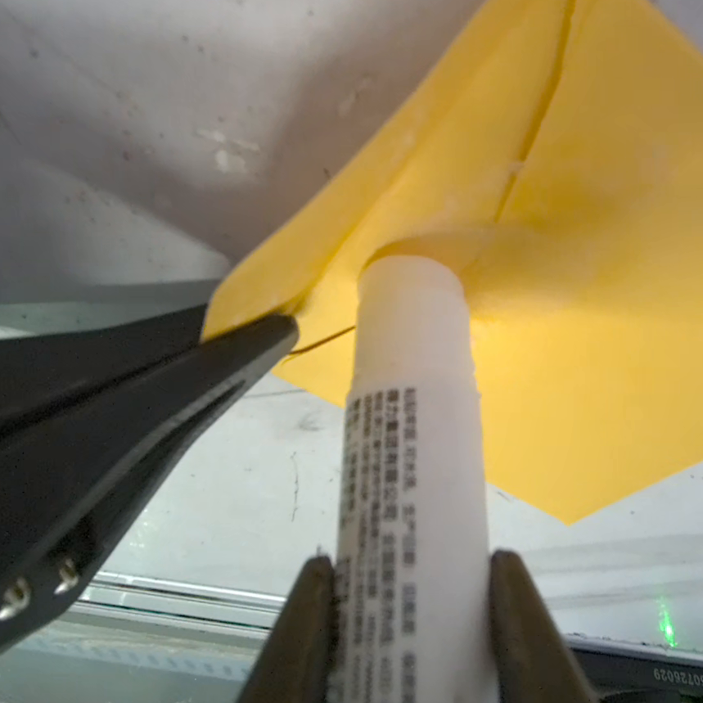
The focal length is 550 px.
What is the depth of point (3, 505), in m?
0.08
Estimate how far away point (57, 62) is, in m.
0.09
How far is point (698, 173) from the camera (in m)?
0.10
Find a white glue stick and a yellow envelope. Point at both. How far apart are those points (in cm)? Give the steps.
White glue stick: pixel (413, 673), depth ≈ 6.9 cm
Yellow envelope: pixel (687, 290), depth ≈ 11.2 cm
Difference across the image ≈ 7.1 cm
Depth difference = 11.2 − 6.9 = 4.3 cm
Total distance = √(difference across the image² + depth difference²) = √(7.1² + 4.3²) = 8.3 cm
